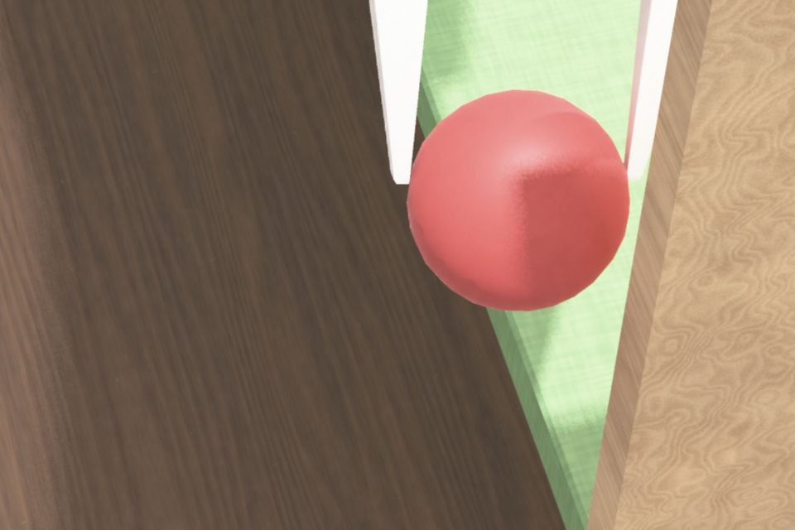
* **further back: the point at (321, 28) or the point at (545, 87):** the point at (321, 28)
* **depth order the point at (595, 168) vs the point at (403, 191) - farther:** the point at (403, 191)
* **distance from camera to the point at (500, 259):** 96 cm
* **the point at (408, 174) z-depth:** 98 cm
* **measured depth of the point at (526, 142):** 96 cm
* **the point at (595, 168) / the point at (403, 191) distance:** 135 cm
